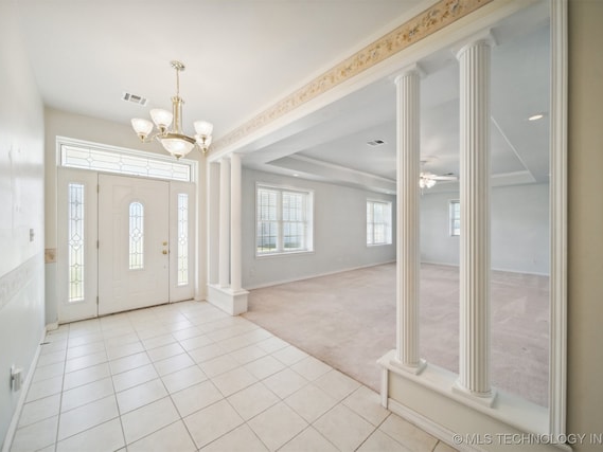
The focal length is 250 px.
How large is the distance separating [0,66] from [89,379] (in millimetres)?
2507

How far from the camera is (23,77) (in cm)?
221

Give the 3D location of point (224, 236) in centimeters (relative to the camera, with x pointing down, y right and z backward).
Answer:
(18, -133, -428)

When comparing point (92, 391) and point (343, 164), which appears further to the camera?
point (343, 164)

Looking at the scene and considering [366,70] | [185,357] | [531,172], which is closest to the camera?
[366,70]

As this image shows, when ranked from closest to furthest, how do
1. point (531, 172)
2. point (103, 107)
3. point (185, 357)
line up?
point (185, 357) → point (103, 107) → point (531, 172)

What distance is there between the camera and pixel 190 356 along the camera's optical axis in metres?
2.68

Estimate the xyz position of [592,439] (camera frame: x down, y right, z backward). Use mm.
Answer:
(1011, 1380, -1123)

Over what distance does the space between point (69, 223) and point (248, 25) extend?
368 centimetres

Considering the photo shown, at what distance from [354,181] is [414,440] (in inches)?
241

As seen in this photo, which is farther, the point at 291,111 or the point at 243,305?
the point at 243,305

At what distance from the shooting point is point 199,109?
3.38 meters

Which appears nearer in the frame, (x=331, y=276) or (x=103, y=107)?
(x=103, y=107)

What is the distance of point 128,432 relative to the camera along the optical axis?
1700 mm

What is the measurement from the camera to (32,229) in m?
2.52

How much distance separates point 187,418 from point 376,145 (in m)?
4.78

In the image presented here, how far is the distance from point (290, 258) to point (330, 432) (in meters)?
4.73

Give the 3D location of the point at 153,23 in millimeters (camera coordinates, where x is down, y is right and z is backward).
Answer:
(-1606, -1171, -1972)

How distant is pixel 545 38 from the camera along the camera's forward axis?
1.77 metres

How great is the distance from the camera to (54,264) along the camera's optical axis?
3455 millimetres

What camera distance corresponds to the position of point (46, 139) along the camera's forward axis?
3.42 meters

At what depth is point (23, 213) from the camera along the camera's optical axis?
217 cm

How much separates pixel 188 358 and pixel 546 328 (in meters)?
4.61
